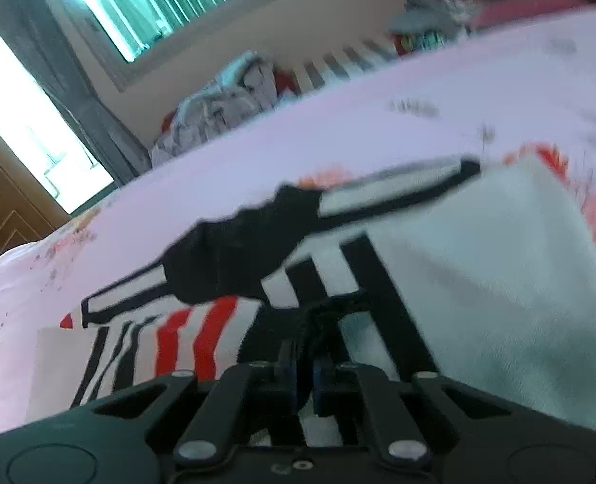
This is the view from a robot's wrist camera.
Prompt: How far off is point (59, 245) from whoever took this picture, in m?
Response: Roughly 0.513m

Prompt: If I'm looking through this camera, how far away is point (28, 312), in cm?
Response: Roughly 41.6cm

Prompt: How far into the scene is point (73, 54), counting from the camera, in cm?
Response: Roughly 142.0cm

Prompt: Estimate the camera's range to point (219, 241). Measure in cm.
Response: Roughly 29.9cm

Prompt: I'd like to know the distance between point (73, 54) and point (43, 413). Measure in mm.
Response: Roughly 1909mm

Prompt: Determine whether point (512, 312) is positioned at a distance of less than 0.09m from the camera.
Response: Nope

